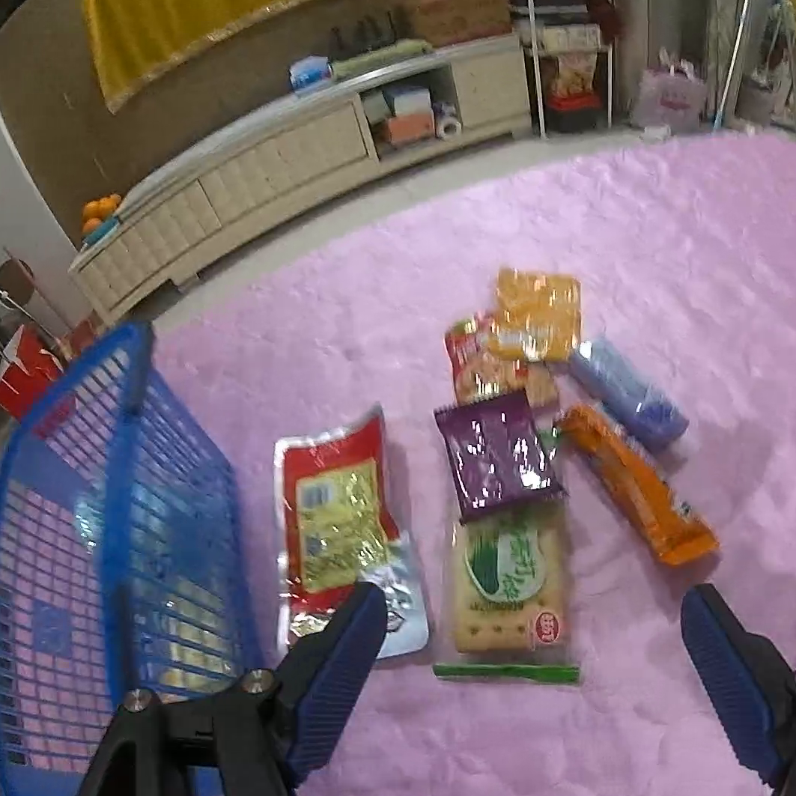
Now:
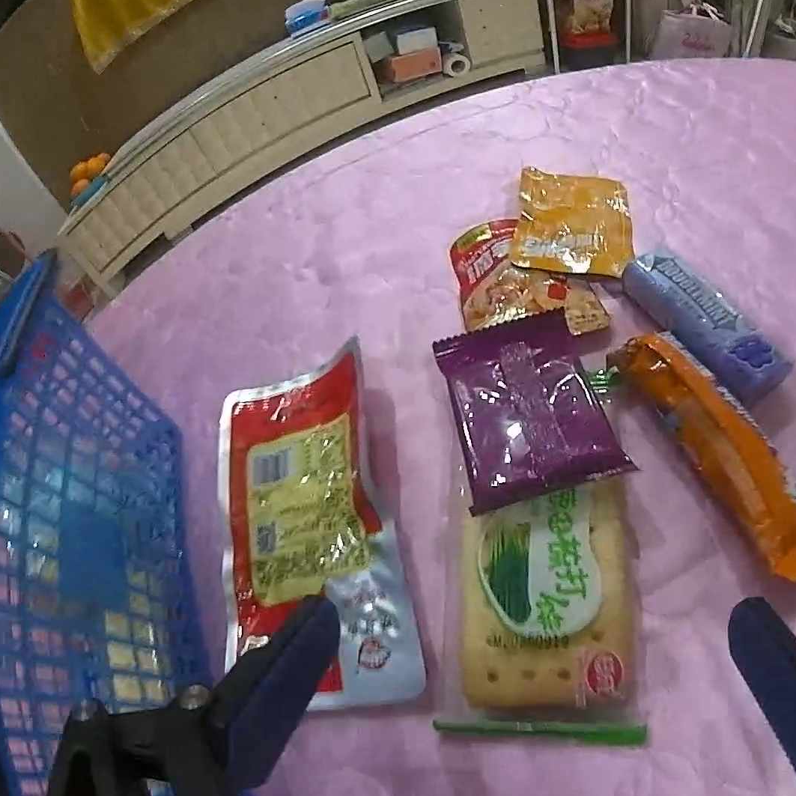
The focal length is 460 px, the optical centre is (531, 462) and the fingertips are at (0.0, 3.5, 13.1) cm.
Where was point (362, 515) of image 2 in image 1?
[385, 528]
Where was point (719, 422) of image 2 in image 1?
[625, 464]
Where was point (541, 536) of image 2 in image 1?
[505, 538]
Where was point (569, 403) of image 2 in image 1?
[526, 453]
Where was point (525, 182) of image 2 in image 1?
[502, 280]
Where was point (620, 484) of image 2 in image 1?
[559, 505]
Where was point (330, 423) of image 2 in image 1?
[360, 465]
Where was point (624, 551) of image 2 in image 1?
[560, 548]
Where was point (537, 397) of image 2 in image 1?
[505, 449]
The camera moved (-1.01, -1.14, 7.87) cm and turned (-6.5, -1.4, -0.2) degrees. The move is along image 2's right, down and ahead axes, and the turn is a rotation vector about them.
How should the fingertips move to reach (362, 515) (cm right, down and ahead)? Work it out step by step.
Match in image 1: (385, 528)
Lens distortion: small
With the camera's turn undone = (385, 528) rotated by (6.5, 1.4, 0.2) degrees = (398, 475)
Parallax in y = 475 - 515 = -40 px
Pixels from centre = 475 - 462 = 13 px
Depth = (focal length × move down - pixels from centre × move ahead) / parallax = (460 × (-1.14) - 13 × 7.87) / (-40) = (-524.4 - 102.31) / (-40) = -626.71 / (-40) = 15.7 cm
Right of the camera ≈ -6.1 cm
Down from the camera ≈ 1.9 cm
From the fingertips = (right, down, depth) - fingertips = (-6.1, 1.9, 15.7) - (0.0, 3.5, 13.1) = (-6.1, -1.6, 2.6) cm
Between the fingers? no
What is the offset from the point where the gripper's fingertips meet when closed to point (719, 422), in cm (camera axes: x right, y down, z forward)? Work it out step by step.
Match in image 1: (625, 464)
Lens distortion: too large to triangulate
Depth by eye ≈ 14.1 cm
Right of the camera ≈ 6.1 cm
Down from the camera ≈ -1.3 cm
From the fingertips = (right, down, depth) - fingertips = (6.1, -1.3, 14.1) - (0.0, 3.5, 13.1) = (6.1, -4.8, 1.0) cm
Between the fingers? no
